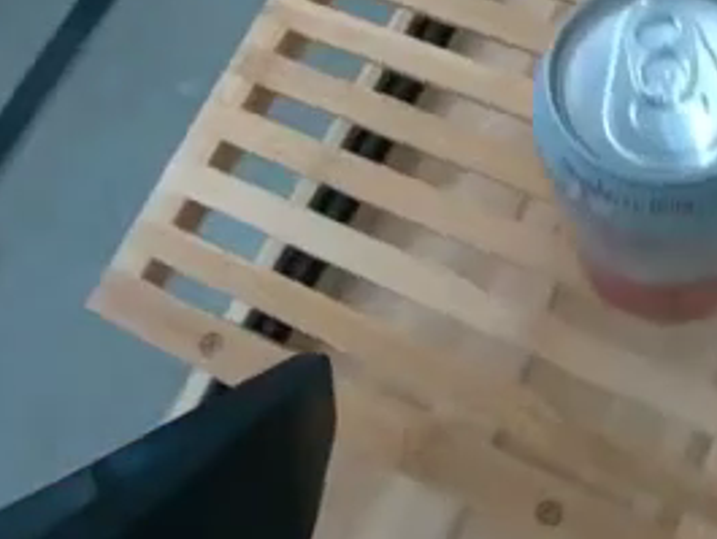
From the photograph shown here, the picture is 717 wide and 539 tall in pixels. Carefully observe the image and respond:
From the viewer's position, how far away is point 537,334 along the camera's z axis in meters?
0.302

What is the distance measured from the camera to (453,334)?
1.088 ft

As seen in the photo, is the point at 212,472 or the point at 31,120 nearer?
the point at 212,472

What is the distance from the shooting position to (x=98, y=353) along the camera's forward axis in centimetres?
155.4

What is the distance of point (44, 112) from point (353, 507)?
1.445 m

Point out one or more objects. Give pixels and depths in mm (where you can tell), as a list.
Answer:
- slats [374, 207]
- can [666, 139]: 183 mm

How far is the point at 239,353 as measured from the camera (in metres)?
0.339

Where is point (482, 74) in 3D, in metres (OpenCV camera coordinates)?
(0.049, -0.076, 0.337)

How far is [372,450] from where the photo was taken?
1.024 ft

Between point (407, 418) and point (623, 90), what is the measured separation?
15.8 centimetres

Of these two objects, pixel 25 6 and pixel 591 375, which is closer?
pixel 591 375

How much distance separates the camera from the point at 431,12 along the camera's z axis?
35.3 cm

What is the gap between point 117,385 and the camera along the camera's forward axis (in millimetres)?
1523

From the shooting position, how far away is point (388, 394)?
12.41 inches

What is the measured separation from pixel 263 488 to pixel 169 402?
143.2 centimetres

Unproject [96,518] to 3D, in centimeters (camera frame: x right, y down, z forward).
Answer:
(-1.9, 1.8, 7.1)

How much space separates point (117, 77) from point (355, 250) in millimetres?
1488
